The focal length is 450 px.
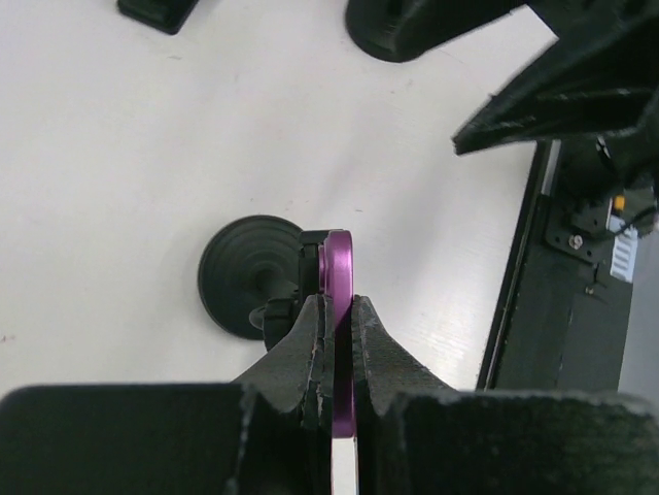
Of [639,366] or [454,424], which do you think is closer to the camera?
[454,424]

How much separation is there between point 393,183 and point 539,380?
25.0 centimetres

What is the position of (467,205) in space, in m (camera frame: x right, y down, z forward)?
(0.152, -0.046, 0.485)

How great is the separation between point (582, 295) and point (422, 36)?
0.367 metres

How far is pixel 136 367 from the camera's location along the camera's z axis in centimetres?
39.7

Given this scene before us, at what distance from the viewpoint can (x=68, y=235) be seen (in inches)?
16.66

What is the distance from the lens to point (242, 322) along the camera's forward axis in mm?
408

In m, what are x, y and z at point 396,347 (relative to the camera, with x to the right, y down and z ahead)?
(0.015, 0.022, 0.097)

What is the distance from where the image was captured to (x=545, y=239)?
0.481 meters

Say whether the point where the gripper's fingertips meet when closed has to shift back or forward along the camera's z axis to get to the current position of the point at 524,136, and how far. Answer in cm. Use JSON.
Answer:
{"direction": "forward", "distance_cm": 4.8}

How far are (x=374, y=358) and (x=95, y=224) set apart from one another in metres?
0.411

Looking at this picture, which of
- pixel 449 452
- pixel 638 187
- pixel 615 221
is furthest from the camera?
pixel 615 221

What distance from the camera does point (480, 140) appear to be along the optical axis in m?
0.193

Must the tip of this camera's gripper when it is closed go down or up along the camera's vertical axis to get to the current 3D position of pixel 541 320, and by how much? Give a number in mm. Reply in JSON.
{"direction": "down", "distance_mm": 56}

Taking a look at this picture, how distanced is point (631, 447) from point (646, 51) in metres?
0.189

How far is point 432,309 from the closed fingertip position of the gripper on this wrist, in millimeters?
315

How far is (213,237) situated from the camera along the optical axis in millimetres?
432

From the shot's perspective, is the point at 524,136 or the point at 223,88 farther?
the point at 223,88

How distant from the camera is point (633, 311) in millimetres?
474

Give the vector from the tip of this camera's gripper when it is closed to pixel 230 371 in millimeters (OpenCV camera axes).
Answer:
(-95, 91, 256)

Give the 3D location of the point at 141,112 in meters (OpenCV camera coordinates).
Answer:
(-0.192, -0.138, 0.467)

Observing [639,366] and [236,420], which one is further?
[639,366]

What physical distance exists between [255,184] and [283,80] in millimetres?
129

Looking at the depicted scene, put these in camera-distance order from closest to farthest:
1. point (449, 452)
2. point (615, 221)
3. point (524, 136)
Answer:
point (449, 452), point (524, 136), point (615, 221)

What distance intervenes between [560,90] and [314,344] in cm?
15.2

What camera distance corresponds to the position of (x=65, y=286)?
1.345 feet

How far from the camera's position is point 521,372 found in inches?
17.18
